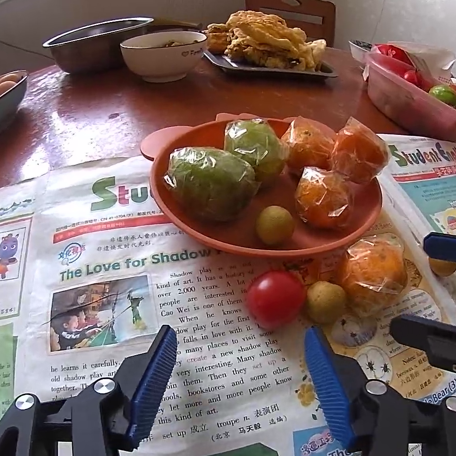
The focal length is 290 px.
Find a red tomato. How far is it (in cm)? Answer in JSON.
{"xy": [276, 295], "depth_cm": 12.8}
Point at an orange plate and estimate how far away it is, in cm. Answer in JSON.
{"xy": [281, 191], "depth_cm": 19.1}
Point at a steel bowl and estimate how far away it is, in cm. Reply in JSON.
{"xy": [89, 48], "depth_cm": 26.7}
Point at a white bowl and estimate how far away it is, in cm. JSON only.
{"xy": [148, 58], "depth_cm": 25.2}
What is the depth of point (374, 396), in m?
0.067
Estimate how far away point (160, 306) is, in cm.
13.9
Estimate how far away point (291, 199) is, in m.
0.189
